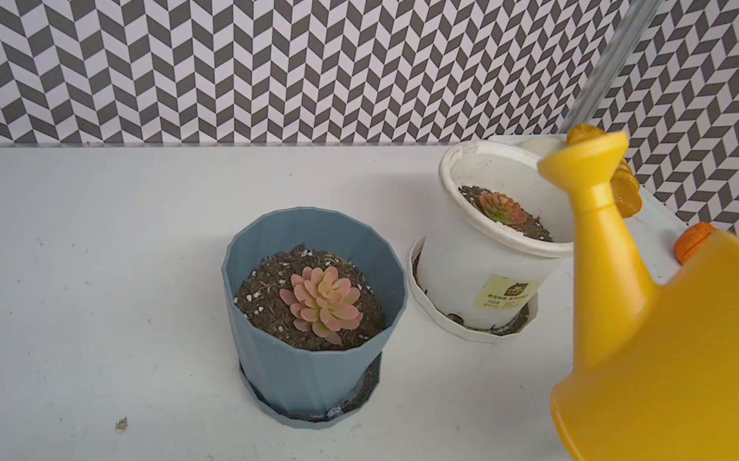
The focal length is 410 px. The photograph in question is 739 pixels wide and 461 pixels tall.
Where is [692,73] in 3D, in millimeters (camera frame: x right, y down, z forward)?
(530, -242, 759)

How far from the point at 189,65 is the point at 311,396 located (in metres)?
0.451

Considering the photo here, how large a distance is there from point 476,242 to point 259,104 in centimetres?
39.5

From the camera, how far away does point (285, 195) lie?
56.0 cm

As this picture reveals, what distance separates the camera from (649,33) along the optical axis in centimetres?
81.2

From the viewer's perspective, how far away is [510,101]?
0.831 m

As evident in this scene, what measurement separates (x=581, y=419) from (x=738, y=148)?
27.44 inches

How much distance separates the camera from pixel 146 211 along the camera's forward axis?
1.558 feet

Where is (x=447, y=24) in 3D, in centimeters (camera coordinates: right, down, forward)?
(11.8, -29.7, 67.1)

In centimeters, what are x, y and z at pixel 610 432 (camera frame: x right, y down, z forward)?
(12.2, 9.8, 21.8)

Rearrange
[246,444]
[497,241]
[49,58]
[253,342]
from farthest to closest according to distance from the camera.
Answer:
[49,58], [497,241], [246,444], [253,342]

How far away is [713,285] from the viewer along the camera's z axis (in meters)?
0.196

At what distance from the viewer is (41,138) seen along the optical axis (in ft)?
1.710

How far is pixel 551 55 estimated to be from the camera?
79.8 centimetres

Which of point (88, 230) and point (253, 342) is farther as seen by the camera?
point (88, 230)

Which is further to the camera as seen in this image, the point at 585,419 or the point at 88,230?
the point at 88,230

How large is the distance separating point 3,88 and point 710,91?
1032 mm

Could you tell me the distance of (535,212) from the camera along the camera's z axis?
0.504 metres

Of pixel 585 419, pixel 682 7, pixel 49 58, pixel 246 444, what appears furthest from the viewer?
pixel 682 7

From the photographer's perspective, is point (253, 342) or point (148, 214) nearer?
point (253, 342)

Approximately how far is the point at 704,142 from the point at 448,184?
593mm

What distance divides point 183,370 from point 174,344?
0.094ft

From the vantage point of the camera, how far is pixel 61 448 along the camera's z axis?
284 millimetres
